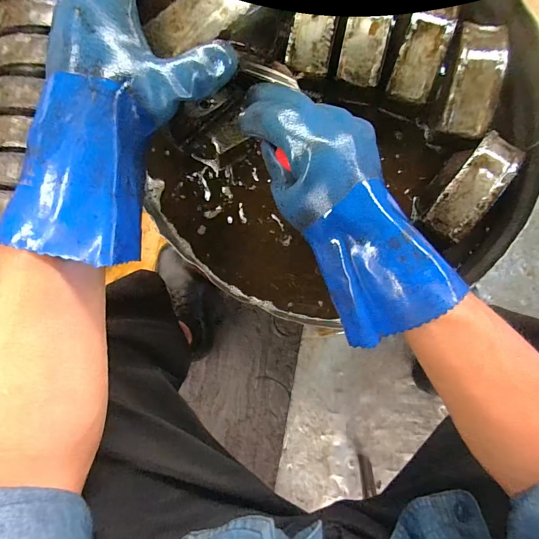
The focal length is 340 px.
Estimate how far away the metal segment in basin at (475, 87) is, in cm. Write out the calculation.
Endpoints: (491, 25), (461, 137)
Actual size ≈ 15.6 cm
Size in pixels = √((491 − 461)² + (137 − 25)²) = 116 px
Distance = focal length × actual size ÷ size in pixels = 340 × 15.6 ÷ 116 = 45.7 cm
